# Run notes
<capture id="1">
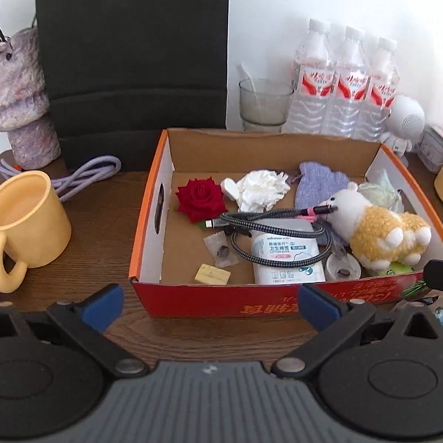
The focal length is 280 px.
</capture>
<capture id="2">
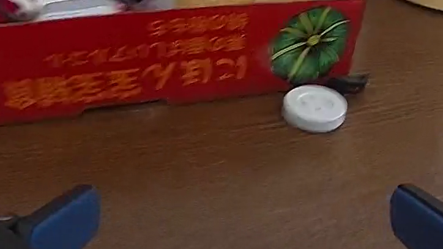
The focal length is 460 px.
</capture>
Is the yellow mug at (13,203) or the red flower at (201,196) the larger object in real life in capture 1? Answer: yellow mug
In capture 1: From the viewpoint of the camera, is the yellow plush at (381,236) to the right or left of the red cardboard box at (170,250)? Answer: right
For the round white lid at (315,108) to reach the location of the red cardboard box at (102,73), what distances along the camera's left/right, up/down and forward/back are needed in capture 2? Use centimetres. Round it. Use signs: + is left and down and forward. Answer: 13, -2, -3
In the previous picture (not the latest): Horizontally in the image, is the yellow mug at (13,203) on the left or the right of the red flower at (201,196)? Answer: left
